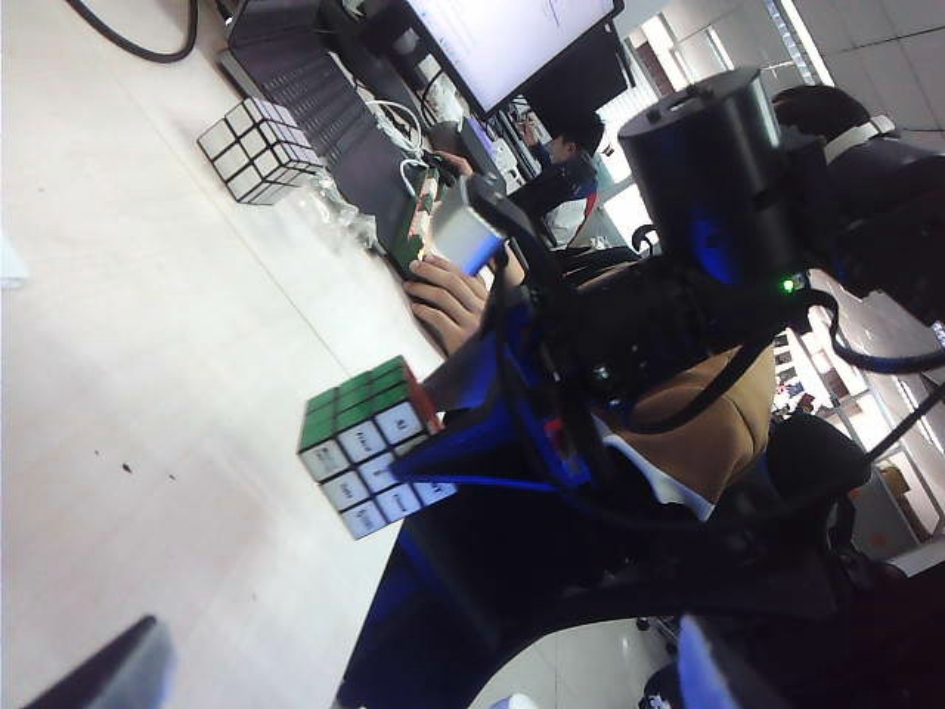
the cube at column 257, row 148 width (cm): 7.3
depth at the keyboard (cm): 78.2
